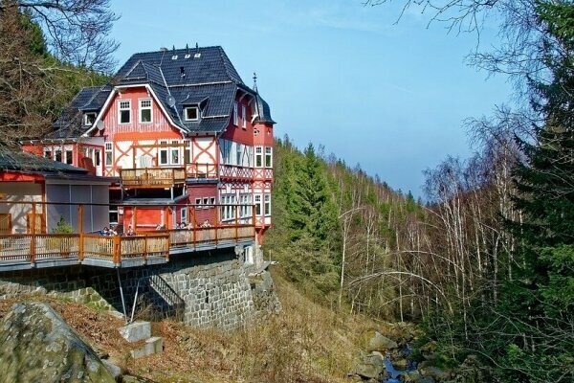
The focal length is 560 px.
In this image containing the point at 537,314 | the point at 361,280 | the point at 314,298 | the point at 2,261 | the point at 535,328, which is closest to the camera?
the point at 535,328

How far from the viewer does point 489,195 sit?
87.6 feet

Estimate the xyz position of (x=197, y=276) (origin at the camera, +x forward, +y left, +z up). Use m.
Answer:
(20.22, 3.25, -3.08)

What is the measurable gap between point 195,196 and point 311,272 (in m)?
11.3

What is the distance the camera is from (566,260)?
873 cm

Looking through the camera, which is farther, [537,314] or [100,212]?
[100,212]

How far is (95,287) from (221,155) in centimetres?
1307

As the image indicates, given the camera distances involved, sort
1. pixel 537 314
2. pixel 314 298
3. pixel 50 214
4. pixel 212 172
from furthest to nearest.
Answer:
pixel 314 298
pixel 212 172
pixel 50 214
pixel 537 314

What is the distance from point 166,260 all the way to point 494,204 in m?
16.3

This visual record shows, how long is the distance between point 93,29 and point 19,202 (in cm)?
473

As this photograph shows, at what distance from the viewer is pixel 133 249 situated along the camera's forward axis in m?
14.7

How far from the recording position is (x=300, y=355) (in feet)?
54.4

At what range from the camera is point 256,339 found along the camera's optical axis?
55.7 feet

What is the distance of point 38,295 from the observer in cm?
1351

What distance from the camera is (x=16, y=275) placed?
13.1 metres

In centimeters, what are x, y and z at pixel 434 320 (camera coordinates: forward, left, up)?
(2109, -560, -488)

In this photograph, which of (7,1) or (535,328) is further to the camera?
(7,1)

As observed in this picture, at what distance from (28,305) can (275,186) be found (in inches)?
2159

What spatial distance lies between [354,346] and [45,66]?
2094 cm

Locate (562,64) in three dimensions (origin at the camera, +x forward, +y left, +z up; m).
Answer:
(6.08, -3.01, 1.38)

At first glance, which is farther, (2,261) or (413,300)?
(413,300)

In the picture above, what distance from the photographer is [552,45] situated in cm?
612

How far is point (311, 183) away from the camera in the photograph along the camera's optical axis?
36.2m
